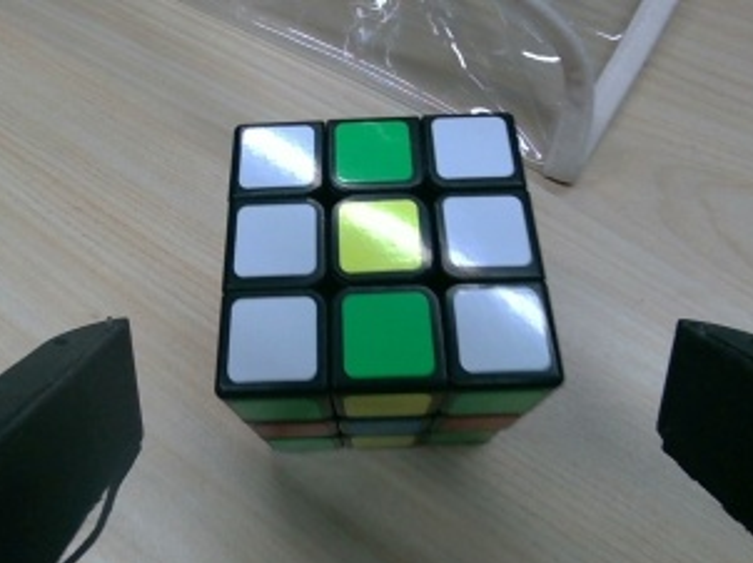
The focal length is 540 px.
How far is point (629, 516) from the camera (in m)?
0.129
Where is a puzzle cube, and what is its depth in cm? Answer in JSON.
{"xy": [390, 352], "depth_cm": 8.8}
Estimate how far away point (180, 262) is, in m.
0.160
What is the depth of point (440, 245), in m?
0.096
